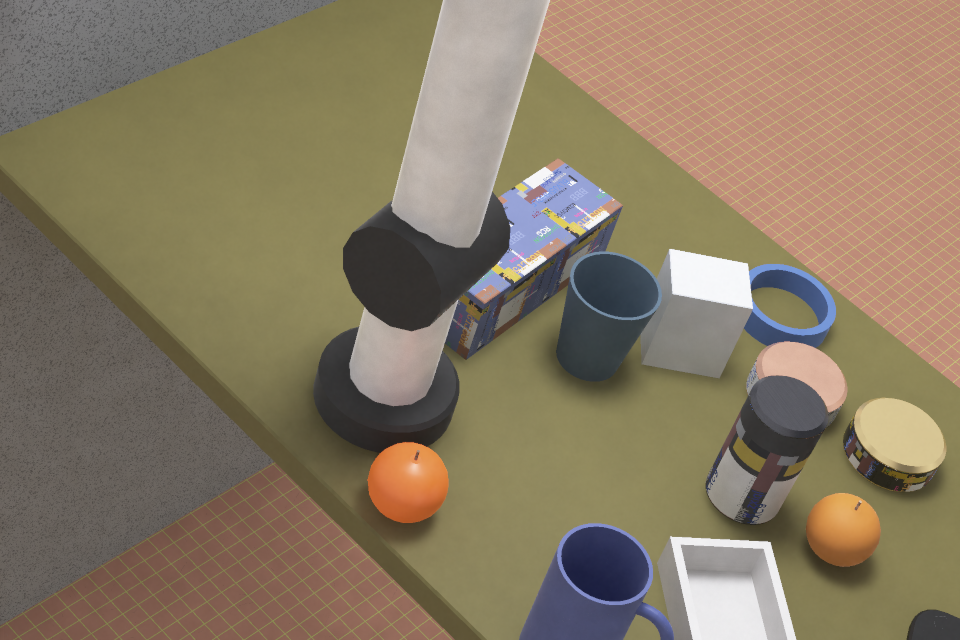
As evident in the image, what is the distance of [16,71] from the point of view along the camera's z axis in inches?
62.38

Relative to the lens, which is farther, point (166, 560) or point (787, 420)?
point (166, 560)

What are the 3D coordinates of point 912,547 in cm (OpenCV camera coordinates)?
(36.7, 19.3, 153.5)

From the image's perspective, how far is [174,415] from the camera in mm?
2200

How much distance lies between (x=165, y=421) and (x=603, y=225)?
2.537 feet

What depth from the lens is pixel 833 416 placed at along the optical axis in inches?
62.78

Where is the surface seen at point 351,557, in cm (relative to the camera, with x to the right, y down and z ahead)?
(-17.1, 31.7, 241.4)

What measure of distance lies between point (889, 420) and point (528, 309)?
33.1cm

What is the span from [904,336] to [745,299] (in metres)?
1.492

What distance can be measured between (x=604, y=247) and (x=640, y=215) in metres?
0.092

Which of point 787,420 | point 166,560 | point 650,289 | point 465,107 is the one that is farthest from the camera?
point 166,560

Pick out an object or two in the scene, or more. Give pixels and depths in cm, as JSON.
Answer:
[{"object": "box", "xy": [697, 314], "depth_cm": 156.4}, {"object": "cup", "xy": [597, 332], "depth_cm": 152.8}]

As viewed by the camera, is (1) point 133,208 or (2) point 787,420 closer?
(2) point 787,420

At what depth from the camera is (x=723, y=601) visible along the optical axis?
1.444 metres

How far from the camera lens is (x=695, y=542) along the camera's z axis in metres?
1.436

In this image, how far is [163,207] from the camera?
1610mm

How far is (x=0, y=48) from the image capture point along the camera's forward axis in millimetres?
1550

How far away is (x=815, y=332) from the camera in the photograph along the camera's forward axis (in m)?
1.658
